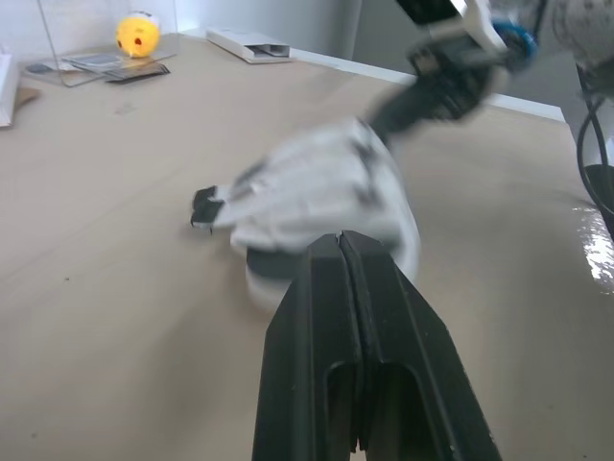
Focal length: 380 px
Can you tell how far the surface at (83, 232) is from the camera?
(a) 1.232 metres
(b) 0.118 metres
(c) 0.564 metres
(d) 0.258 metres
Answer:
(d) 0.258 metres
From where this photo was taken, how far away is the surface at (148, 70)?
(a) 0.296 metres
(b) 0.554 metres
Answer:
(b) 0.554 metres
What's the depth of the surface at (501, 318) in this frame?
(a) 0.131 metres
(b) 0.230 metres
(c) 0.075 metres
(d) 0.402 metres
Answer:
(b) 0.230 metres
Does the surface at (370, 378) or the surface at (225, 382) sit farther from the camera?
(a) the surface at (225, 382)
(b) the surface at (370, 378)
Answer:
(a) the surface at (225, 382)
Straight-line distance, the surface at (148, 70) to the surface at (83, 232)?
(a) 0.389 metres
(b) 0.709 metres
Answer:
(a) 0.389 metres
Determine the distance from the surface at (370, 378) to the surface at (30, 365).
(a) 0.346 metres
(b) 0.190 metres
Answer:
(b) 0.190 metres
